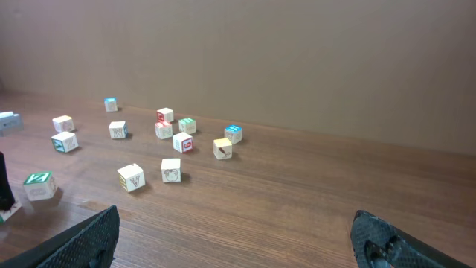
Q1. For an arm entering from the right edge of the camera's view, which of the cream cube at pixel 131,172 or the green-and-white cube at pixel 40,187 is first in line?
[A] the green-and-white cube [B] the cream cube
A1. [B]

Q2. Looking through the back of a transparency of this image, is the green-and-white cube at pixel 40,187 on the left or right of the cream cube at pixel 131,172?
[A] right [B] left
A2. [A]

